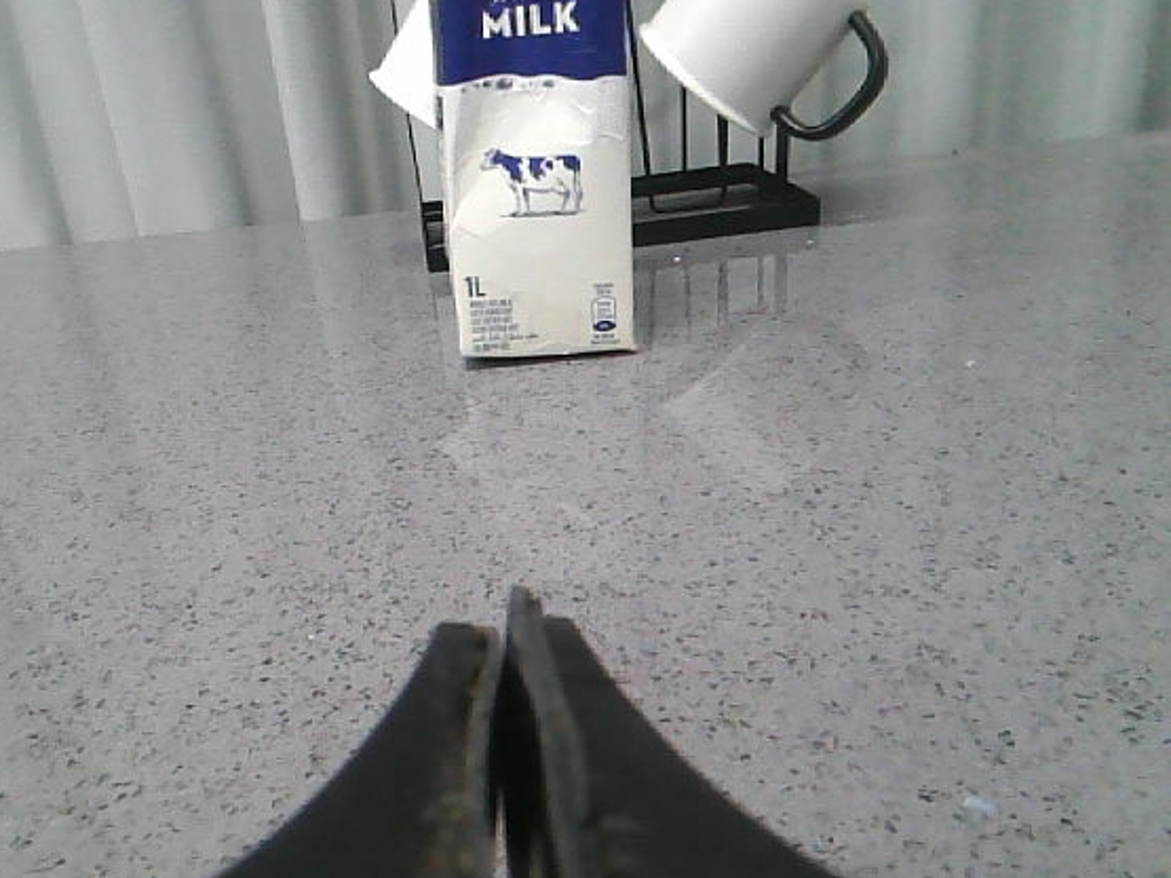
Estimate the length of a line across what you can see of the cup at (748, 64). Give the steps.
Real size: about 11.1 cm
Edge pixels: (663, 64), (887, 64)
Apparent size = 887 - 663 = 224 px
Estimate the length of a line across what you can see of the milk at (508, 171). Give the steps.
Real size: about 7.1 cm
Edge pixels: (443, 174), (628, 168)
Apparent size = sqrt((628 - 443)^2 + (174 - 168)^2) = 185 px
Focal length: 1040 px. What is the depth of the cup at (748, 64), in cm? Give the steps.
Distance = focal length * real size / apparent size = 1040 * 11.1 / 224 = 51.5 cm
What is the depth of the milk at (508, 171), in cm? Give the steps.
Distance = focal length * real size / apparent size = 1040 * 7.1 / 185 = 39.9 cm
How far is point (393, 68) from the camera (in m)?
0.526
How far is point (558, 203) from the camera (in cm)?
40.1
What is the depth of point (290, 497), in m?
0.341
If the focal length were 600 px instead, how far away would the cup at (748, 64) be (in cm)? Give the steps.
Distance = focal length * real size / apparent size = 600 * 11.1 / 224 = 29.7 cm
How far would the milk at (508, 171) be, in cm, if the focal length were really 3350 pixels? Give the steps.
Distance = focal length * real size / apparent size = 3350 * 7.1 / 185 = 128.6 cm
